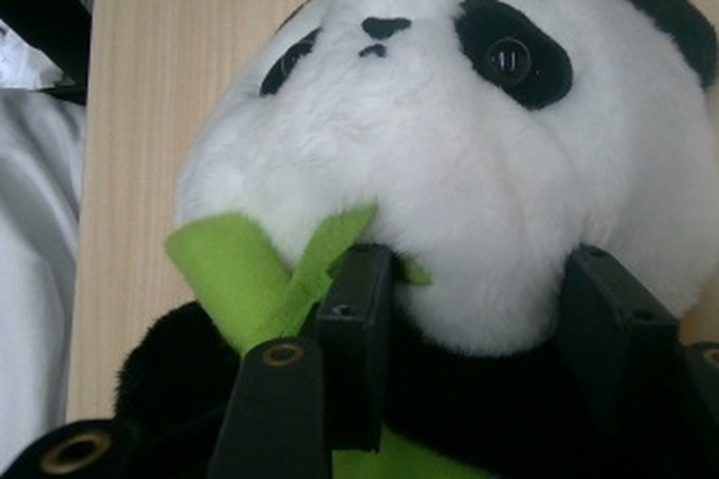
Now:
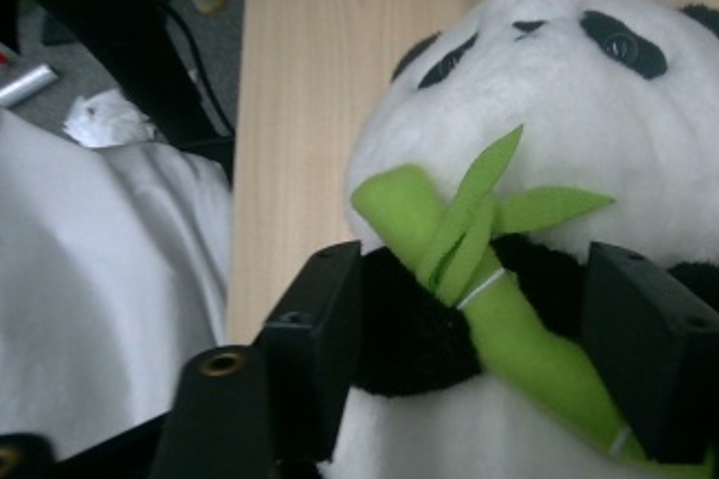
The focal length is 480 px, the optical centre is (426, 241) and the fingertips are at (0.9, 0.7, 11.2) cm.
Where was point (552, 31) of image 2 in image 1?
[406, 48]
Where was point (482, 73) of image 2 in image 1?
[308, 118]
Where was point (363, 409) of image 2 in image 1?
out of view
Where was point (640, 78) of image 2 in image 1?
[522, 112]
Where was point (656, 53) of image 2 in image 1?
[558, 63]
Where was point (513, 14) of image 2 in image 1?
[362, 8]
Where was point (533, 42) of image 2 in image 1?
[376, 68]
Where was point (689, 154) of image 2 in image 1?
[570, 221]
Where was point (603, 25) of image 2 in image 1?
[490, 22]
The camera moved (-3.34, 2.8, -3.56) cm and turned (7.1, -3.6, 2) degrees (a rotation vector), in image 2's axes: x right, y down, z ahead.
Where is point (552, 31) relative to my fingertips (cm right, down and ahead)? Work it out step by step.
Same point in image 1: (406, 48)
Lens distortion: small
Without the rotation = (406, 48) rotated by (-7.1, 3.6, -2) degrees = (431, 115)
Parallax in x = 431 − 552 = -121 px
Pixels from centre = 431 − 426 = 5 px
Depth = (focal length × move right − pixels from centre × move ahead) ÷ parallax = (480 × (-3.34) − 5 × (-3.56)) ÷ (-121) = (-1603.2 − (-17.8)) ÷ (-121) = -1585.4 ÷ (-121) = 13.1 cm
Right of the camera = (x − centre x) × depth ÷ focal length = (552 − 426) × 13.1 ÷ 480 = 3.4 cm
Down from the camera = (y − centre y) × depth ÷ focal length = (31 − 241) × 13.1 ÷ 480 = -5.7 cm
From the fingertips = (right, down, depth) − fingertips = (3.4, -5.7, 13.1) − (0.9, 0.7, 11.2) = (2.5, -6.4, 1.9) cm
Would the fingertips close on that exact spot? no
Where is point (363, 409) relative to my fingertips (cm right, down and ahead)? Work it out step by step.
Same point in image 1: out of view, so can't triangulate
Depth by eye ≈ 10.1 cm
Right of the camera = (x − centre x) × depth ÷ focal length = (363 − 426) × 10.1 ÷ 480 = -1.3 cm
Down from the camera = (y − centre y) × depth ÷ focal length = (409 − 241) × 10.1 ÷ 480 = 3.5 cm
From the fingertips = (right, down, depth) − fingertips = (-1.3, 3.5, 10.1) − (0.9, 0.7, 11.2) = (-2.2, 2.8, -1.1) cm
Would the fingertips close on that exact spot? no
